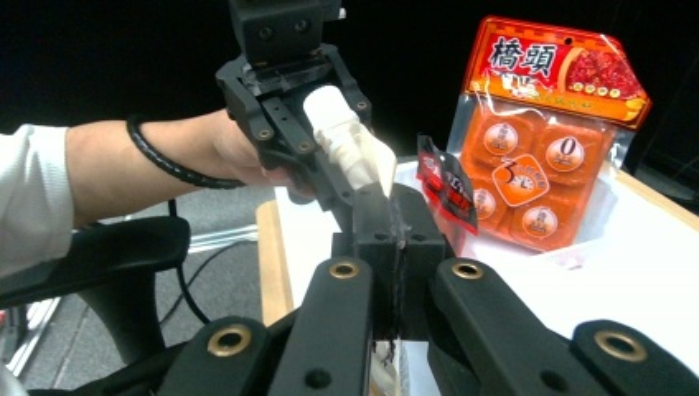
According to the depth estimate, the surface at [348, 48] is 1.070 m from the camera.
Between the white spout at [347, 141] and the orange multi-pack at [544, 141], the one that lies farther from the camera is the orange multi-pack.
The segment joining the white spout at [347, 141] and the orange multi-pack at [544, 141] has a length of 0.335 m.
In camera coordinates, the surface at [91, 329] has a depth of 1.246 m.
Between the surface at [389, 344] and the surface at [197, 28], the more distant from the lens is the surface at [197, 28].
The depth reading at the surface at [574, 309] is 0.371 m.
